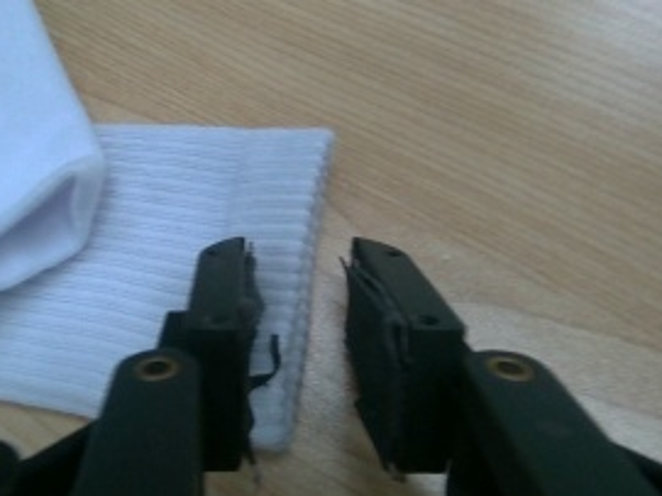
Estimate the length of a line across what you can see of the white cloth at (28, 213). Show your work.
Real size ≈ 9.2 cm
Edge pixels: (9, 400), (46, 38)
Apparent size = √((46 - 9)² + (400 - 38)²) = 364 px
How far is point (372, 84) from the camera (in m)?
0.14
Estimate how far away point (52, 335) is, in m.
0.12
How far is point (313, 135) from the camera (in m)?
0.13
